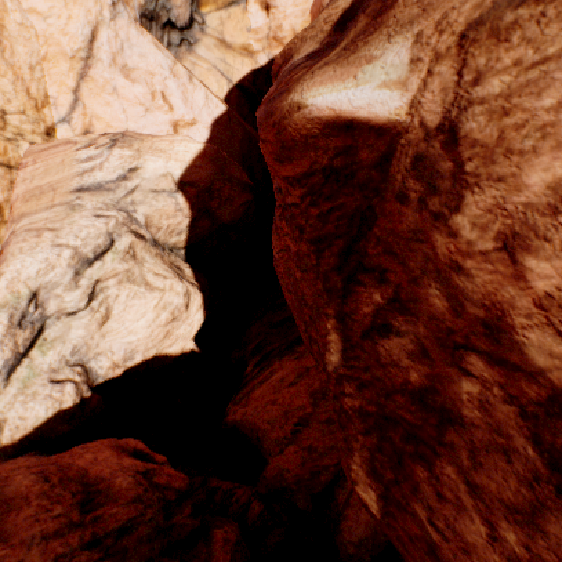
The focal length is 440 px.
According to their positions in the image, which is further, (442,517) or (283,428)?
(283,428)

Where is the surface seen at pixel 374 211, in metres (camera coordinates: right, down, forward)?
(1.08, -0.84, 5.27)

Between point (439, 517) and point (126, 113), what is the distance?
1531 centimetres

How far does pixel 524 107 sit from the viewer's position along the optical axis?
3.88 meters

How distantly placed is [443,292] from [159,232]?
10.6 metres

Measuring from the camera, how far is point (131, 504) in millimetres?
8531

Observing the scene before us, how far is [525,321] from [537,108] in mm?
1794

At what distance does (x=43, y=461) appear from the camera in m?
8.91

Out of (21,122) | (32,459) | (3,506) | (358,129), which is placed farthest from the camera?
(21,122)

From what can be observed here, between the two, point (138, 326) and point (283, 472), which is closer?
point (138, 326)

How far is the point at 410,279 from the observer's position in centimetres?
491

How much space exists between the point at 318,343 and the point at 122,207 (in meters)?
7.56

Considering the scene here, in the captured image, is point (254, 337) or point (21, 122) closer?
point (21, 122)

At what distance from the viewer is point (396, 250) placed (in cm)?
497

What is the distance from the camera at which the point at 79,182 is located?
39.3ft

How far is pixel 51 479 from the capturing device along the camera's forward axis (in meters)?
8.47

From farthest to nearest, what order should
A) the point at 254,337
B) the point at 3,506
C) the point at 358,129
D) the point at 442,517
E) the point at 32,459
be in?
the point at 254,337 > the point at 32,459 > the point at 3,506 > the point at 442,517 > the point at 358,129

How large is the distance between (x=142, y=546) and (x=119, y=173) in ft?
29.6

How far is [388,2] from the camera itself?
5496 millimetres

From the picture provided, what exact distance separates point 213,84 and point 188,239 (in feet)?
42.5

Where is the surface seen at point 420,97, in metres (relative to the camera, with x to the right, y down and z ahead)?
(1.43, -1.91, 4.50)

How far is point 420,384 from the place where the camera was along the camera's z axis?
5467 mm

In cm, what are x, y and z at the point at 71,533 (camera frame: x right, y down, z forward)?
(-366, 429, 796)
